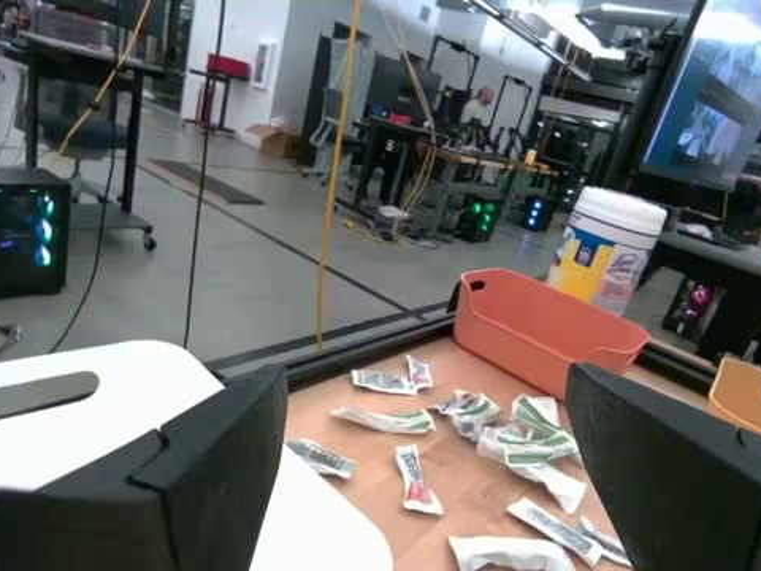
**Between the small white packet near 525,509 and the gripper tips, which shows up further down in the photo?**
the small white packet near 525,509

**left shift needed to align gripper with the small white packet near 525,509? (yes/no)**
no

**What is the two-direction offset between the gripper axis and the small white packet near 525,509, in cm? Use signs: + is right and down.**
9.1, 20.4

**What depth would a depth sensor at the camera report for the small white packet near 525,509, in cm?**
34.9

